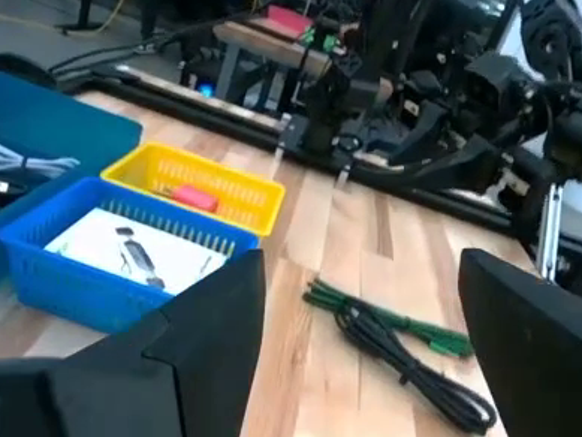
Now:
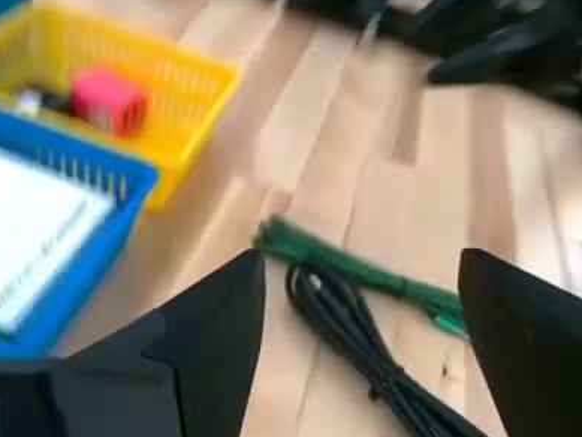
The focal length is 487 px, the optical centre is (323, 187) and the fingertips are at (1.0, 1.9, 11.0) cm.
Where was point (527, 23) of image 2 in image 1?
[463, 149]
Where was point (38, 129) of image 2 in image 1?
[179, 210]
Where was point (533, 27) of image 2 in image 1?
[468, 150]
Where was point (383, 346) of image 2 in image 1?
[405, 349]
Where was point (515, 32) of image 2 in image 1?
[457, 154]
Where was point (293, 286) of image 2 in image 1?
[340, 319]
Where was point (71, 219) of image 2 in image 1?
[205, 264]
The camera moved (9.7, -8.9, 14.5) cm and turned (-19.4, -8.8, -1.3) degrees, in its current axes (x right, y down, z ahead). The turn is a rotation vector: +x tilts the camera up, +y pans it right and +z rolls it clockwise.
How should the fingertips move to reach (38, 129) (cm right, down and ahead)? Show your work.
In image 1: (179, 210)
Lens distortion: small
With the camera's turn undone = (179, 210) rotated by (19.4, 8.8, 1.3) degrees = (255, 40)
Shift in x = 255 − 38 = 217 px
Pixels from centre = 255 − 323 = -68 px
Depth = (focal length × move right − pixels from centre × move ahead) / shift = (487 × 9.7 − (-68) × 14.5) / 217 = (4723.9 − (-986)) / 217 = 5709.9 / 217 = 26.3 cm
Right of the camera ≈ -15.6 cm
Down from the camera ≈ -3.2 cm
From the fingertips = (right, down, depth) − fingertips = (-15.6, -3.2, 26.3) − (1.0, 1.9, 11.0) = (-16.6, -5.1, 15.3) cm
Would closing now pinch that exact spot? no
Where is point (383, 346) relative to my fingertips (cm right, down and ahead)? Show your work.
In image 1: (405, 349)
Lens distortion: small
With the camera's turn undone = (405, 349) rotated by (19.4, 8.8, 1.3) degrees = (477, 183)
Shift in y = 183 − 346 = -163 px
Pixels from centre = 183 − 187 = -4 px
Depth = (focal length × move down − pixels from centre × move ahead) / shift = (487 × (-8.9) − (-4) × 14.5) / (-163) = (-4334.3 − (-58)) / (-163) = -4276.3 / (-163) = 26.2 cm
Right of the camera = (x − centre x) × depth / focal length = (383 − 323) × 26.2 / 487 = 3.2 cm
Down from the camera = (y − centre y) × depth / focal length = (346 − 187) × 26.2 / 487 = 8.6 cm
From the fingertips = (right, down, depth) − fingertips = (3.2, 8.6, 26.2) − (1.0, 1.9, 11.0) = (2.2, 6.7, 15.2) cm
Would closing now pinch that exact spot? no
